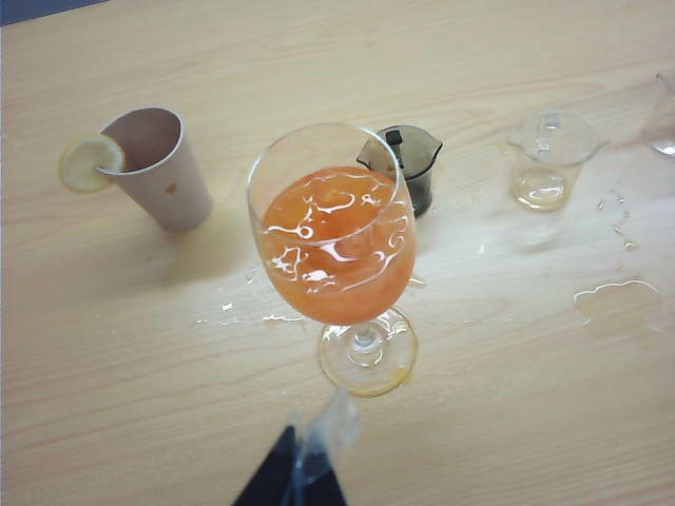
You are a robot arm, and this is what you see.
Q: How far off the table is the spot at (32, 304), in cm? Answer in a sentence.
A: It's 0.0 centimetres up.
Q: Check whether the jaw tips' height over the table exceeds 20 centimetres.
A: Yes
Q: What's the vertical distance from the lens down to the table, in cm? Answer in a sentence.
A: The camera is at 35.2 centimetres.
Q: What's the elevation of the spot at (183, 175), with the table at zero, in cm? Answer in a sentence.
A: Its height is 6.8 centimetres.
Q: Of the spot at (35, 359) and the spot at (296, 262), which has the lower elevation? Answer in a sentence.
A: It's the spot at (35, 359).
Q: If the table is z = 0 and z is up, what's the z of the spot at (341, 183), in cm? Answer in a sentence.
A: Its height is 17.3 centimetres.
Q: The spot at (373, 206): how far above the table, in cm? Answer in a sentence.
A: It's 17.1 centimetres up.
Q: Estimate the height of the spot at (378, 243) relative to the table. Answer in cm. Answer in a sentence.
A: Its height is 17.7 centimetres.
